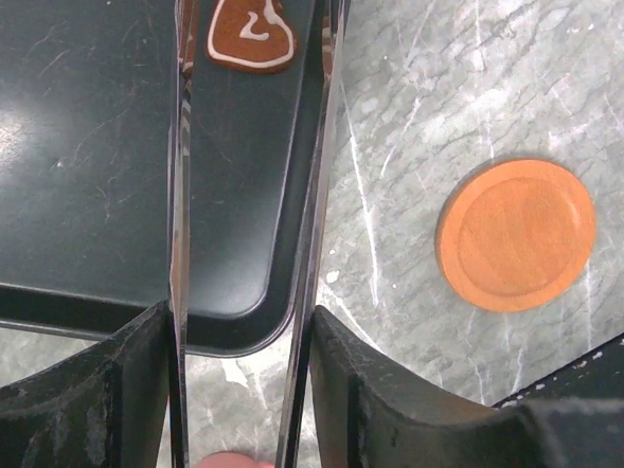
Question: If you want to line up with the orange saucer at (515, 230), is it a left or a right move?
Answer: From what I can see, right.

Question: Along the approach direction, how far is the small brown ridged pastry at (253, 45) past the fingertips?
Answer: That'd be 14.9 cm.

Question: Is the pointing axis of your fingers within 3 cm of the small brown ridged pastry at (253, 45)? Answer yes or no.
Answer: Yes

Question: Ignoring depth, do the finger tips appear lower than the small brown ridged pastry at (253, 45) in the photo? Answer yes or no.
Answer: Yes.

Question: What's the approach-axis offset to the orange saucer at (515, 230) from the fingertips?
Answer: Close to 9.6 cm.

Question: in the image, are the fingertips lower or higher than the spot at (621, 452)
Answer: In the image, the fingertips appear higher than the spot at (621, 452).

